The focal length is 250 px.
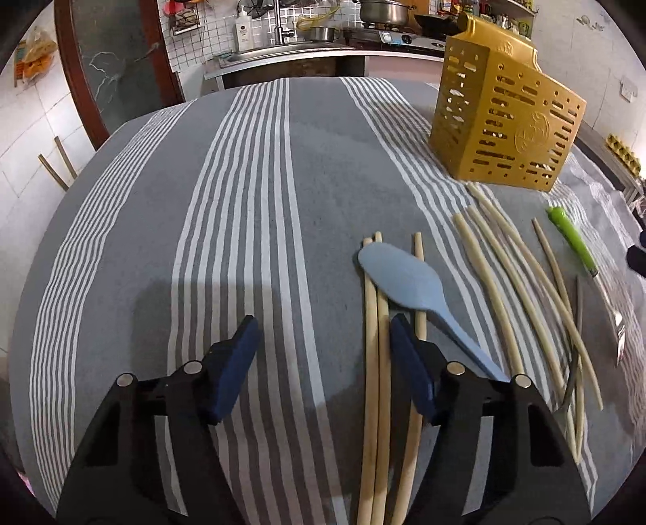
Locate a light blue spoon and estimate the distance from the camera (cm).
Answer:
(408, 283), 13.0 cm

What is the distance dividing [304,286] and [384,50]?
3.496 feet

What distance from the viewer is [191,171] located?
20.3cm

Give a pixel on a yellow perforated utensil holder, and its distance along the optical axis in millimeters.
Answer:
(505,125), 145 millimeters

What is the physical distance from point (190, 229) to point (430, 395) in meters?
0.174

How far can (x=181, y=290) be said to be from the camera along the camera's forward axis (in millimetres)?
135

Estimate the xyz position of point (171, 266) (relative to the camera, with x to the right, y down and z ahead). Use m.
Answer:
(-0.100, 0.006, 0.144)

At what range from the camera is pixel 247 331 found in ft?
0.337

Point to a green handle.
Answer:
(573, 242)

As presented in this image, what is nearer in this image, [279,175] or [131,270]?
[131,270]

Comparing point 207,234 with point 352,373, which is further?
point 207,234

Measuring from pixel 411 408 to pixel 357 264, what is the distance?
0.280 feet

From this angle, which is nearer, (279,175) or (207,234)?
(207,234)

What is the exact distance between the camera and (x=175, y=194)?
0.611 ft

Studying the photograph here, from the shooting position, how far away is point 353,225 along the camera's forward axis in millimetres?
161

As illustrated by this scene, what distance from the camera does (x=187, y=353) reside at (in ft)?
0.372

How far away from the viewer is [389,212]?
0.168 m

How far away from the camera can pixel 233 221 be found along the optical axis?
0.540ft

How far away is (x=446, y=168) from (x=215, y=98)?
14.73 inches

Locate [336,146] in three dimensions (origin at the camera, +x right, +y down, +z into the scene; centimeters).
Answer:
(1.3, -10.4, 21.8)
